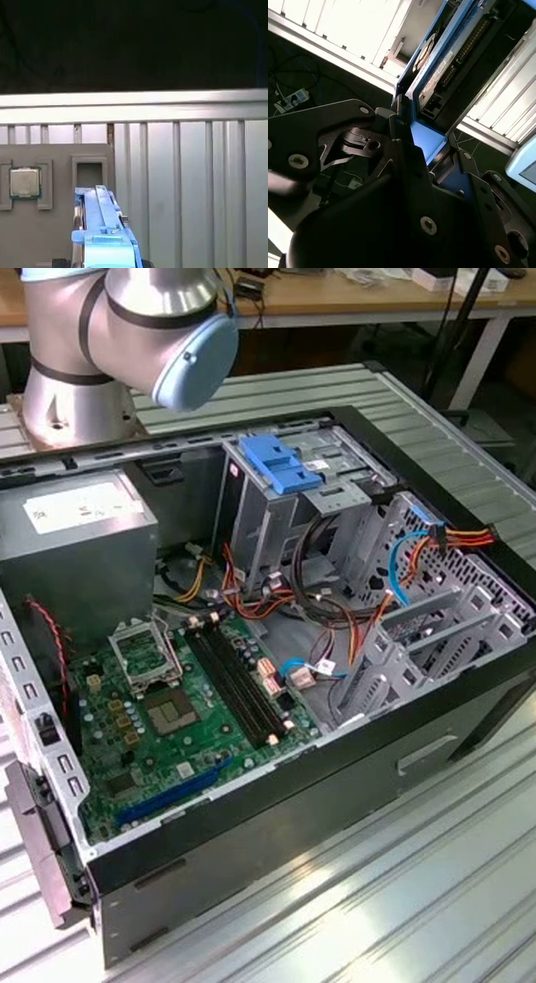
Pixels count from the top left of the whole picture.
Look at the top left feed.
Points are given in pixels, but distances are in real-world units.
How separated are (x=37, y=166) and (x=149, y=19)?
0.98m

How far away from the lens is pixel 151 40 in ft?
4.30

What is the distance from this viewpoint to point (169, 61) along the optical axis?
4.333 feet

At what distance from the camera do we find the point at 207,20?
1338 mm

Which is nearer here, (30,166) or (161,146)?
(30,166)

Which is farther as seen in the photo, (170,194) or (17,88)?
(17,88)

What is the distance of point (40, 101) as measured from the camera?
1.472 ft

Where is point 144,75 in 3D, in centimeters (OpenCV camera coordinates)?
(3.5, -19.8, 130.8)

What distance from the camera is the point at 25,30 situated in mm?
1245

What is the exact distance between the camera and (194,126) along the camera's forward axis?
1.565 ft

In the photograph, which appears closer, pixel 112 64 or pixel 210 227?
pixel 210 227

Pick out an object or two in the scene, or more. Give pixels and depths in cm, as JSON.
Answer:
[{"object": "processor chip", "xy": [24, 182], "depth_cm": 42.9}, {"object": "grey fixture plate", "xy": [26, 211], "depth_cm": 44.0}, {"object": "disk", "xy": [106, 262], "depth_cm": 12.8}, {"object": "ribbed metal table", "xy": [236, 201], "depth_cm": 48.7}]

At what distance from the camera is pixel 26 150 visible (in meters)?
0.44

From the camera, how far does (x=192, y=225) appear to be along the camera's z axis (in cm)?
47.9

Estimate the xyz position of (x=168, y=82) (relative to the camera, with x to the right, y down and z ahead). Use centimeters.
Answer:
(11.3, -17.5, 132.1)

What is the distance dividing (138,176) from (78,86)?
0.85 metres

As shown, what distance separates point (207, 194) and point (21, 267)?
241mm

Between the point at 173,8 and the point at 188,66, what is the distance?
0.20 metres
